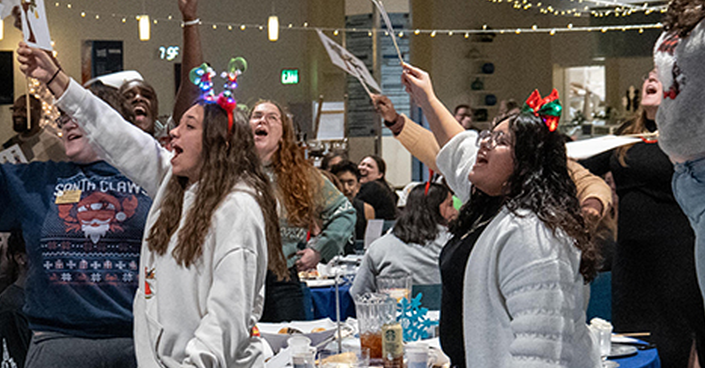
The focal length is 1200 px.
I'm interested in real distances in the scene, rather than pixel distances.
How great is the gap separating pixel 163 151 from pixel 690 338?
2.21 m

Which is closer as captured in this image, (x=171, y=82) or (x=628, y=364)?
(x=628, y=364)

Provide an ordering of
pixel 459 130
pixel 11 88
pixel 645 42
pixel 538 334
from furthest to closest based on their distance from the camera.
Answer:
pixel 11 88
pixel 645 42
pixel 459 130
pixel 538 334

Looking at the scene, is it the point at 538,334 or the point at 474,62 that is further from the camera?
the point at 474,62

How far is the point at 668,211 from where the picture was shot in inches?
183

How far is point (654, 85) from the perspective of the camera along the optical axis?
3.29 metres

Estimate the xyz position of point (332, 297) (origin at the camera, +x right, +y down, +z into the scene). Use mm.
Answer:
(-104, 608, 6430)

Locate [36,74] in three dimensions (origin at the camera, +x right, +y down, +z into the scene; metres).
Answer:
(-0.94, -0.33, 3.59)

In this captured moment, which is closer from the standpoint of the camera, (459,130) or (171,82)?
(459,130)

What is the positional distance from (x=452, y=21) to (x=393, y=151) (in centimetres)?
426

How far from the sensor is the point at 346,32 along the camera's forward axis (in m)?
14.0

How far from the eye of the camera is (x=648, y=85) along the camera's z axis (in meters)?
3.31

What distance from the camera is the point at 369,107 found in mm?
14389

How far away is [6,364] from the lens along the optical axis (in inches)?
192

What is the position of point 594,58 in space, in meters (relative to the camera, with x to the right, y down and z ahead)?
(2.77, -1.44, 13.62)

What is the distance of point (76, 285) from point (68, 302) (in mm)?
54

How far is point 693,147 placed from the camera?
294 centimetres

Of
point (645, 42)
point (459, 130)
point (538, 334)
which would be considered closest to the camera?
point (538, 334)

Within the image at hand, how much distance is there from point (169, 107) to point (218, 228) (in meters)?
13.9

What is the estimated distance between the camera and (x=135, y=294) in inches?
144

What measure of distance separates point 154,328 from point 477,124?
14.4 meters

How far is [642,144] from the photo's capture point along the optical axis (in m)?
4.73

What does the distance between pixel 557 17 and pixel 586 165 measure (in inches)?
392
